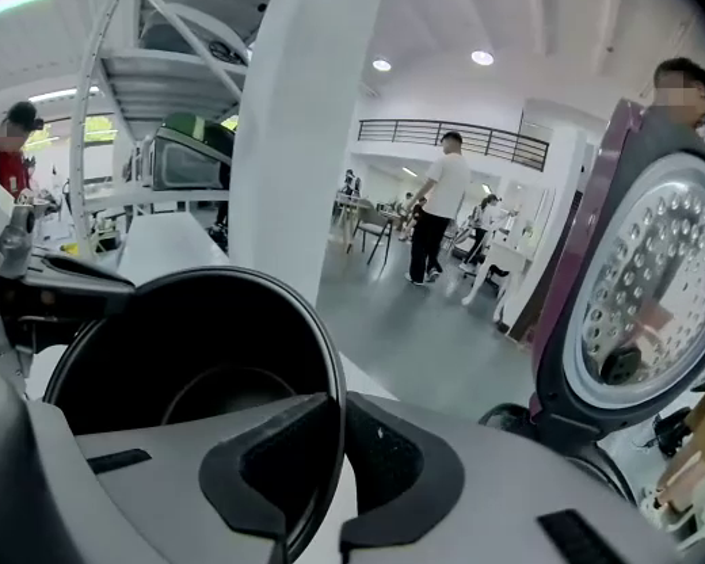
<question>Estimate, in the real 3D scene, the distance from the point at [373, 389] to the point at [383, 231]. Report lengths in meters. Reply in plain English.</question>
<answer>Roughly 2.33m in a straight line.</answer>
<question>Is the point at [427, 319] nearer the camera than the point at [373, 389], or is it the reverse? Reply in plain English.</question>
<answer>I'd say the point at [373, 389].</answer>
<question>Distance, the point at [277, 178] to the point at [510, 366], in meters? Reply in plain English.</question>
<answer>About 2.00m apart.</answer>
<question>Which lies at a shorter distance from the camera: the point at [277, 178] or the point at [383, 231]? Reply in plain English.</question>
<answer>The point at [277, 178] is nearer the lens.</answer>
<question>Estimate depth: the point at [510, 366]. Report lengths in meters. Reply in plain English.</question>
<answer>1.39m or so.</answer>
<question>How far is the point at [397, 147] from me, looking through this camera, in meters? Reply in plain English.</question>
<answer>Looks like 5.39m.</answer>
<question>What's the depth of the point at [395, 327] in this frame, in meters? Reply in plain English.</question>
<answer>1.65m, roughly.</answer>
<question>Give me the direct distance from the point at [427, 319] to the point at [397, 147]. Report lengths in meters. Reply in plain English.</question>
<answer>I get 5.59m.</answer>
